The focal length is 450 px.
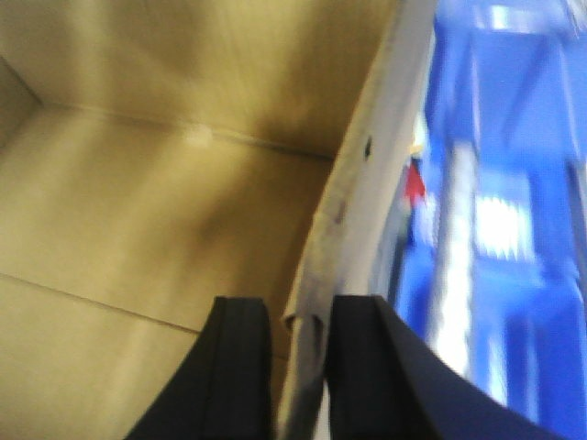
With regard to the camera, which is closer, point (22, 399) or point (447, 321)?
point (22, 399)

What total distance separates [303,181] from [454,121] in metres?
0.290

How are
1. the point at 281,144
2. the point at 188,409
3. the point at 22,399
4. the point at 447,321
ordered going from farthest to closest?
the point at 447,321 → the point at 281,144 → the point at 22,399 → the point at 188,409

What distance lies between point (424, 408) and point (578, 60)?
49.6 centimetres

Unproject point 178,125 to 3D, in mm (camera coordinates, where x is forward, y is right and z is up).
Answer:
(367, -92, 65)

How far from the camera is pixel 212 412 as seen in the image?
71mm

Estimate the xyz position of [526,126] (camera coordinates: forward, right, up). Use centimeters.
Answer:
(51.9, 26.6, 9.0)

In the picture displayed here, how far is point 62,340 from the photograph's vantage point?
0.961ft

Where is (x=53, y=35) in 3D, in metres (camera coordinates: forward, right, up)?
(0.310, -0.162, 0.115)

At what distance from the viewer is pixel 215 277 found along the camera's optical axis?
1.002 feet

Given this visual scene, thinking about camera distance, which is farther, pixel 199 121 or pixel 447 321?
pixel 447 321

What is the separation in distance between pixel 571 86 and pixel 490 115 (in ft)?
0.268

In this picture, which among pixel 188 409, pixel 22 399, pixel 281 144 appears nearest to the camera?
pixel 188 409

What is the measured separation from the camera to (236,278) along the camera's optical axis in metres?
0.304

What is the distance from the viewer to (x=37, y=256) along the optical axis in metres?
0.322

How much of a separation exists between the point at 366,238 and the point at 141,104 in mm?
264

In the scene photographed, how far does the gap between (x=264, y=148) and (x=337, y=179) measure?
26.3 centimetres

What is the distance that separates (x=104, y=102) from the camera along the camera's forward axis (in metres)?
0.368

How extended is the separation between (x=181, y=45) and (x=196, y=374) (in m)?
0.249

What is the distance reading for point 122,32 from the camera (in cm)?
28.9

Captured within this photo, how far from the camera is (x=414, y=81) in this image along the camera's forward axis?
0.180 meters

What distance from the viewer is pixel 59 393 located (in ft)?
0.916

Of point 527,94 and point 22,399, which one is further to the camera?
point 527,94
